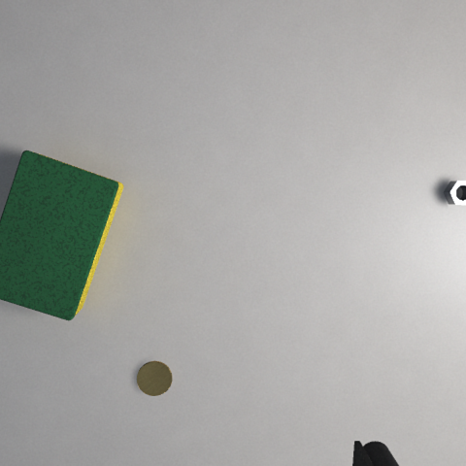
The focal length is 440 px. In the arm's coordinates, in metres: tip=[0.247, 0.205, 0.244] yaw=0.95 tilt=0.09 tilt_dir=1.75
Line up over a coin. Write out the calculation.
Coin: at (154, 378)
Spot straight below the gripper: (174, 290)
Error right in the image ≈ -0.012 m
Error up in the image ≈ -0.060 m
Image right, in the arm's axes = (cos(yaw), sin(yaw)) = (cos(0.95), sin(0.95)) = (0.582, 0.813)
Image up, in the arm's axes = (-sin(yaw), cos(yaw)) = (-0.813, 0.582)
Move = error right · image right + error up · image up = -0.012 · (0.582, 0.813) + (-0.060) · (-0.813, 0.582) = (0.042, -0.045) m
Target = tip + move = (0.247, 0.205) + (0.042, -0.045) = (0.289, 0.160) m
Length of the move = √(0.042² + (-0.045)²) = 0.062 m
Lined up already (within 0.02 m)? 0.062 ≥ 0.02, so no
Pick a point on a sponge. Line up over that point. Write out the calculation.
Sponge: at (49, 236)
Spot straight below the gripper: (174, 290)
Error right in the image ≈ -0.074 m
Error up in the image ≈ 0.037 m
Image right, in the arm's axes = (cos(yaw), sin(yaw)) = (cos(0.95), sin(0.95)) = (0.582, 0.813)
Image up, in the arm's axes = (-sin(yaw), cos(yaw)) = (-0.813, 0.582)
Move = error right · image right + error up · image up = -0.074 · (0.582, 0.813) + 0.037 · (-0.813, 0.582) = (-0.073, -0.039) m
Target = tip + move = (0.247, 0.205) + (-0.073, -0.039) = (0.174, 0.166) m
Length of the move = √((-0.073)² + (-0.039)²) = 0.083 m
Lined up already (within 0.02 m)? 0.083 ≥ 0.02, so no
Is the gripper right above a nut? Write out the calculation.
Nut: at (465, 195)
Spot straight below the gripper: (174, 290)
Error right in the image ≈ 0.200 m
Error up in the image ≈ 0.071 m
Image right, in the arm's axes = (cos(yaw), sin(yaw)) = (cos(0.95), sin(0.95)) = (0.582, 0.813)
Image up, in the arm's axes = (-sin(yaw), cos(yaw)) = (-0.813, 0.582)
Move = error right · image right + error up · image up = 0.200 · (0.582, 0.813) + 0.071 · (-0.813, 0.582) = (0.059, 0.204) m
Target = tip + move = (0.247, 0.205) + (0.059, 0.204) = (0.306, 0.409) m
Length of the move = √(0.059² + 0.204²) = 0.212 m
Lined up (within 0.02 m)? 0.212 ≥ 0.02, so no
